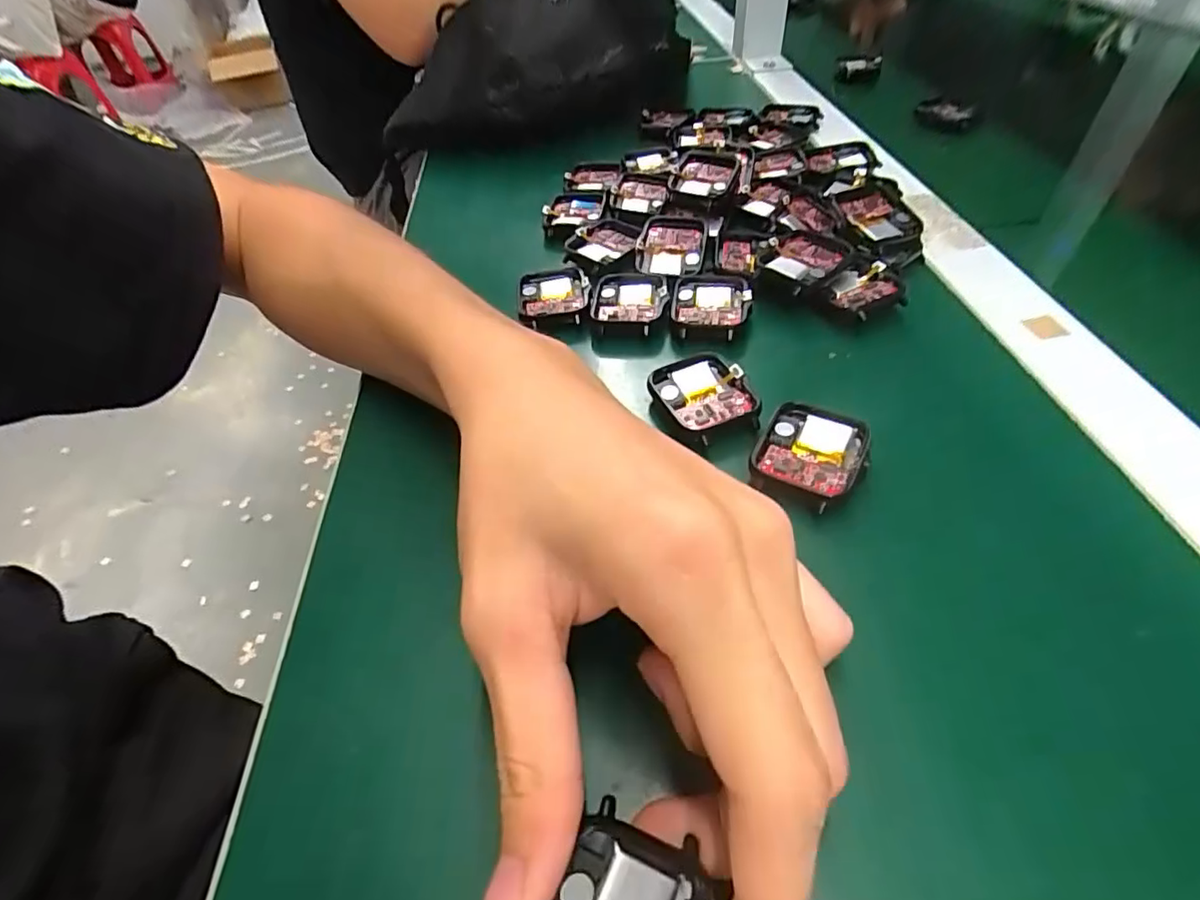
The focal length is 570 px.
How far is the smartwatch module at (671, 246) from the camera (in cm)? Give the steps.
Edges: (636, 246), (706, 246)
Actual size ≈ 3.8 cm
Size in pixels = 706 − 636 = 70 px
Distance from the camera = focal length × actual size / size in pixels = 570 × 3.8 / 70 = 30.9 cm
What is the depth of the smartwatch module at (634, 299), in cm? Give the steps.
Edges: (592, 299), (668, 299)
Actual size ≈ 3.9 cm
Size in pixels = 668 − 592 = 76 px
Distance from the camera = focal length × actual size / size in pixels = 570 × 3.9 / 76 = 29.2 cm
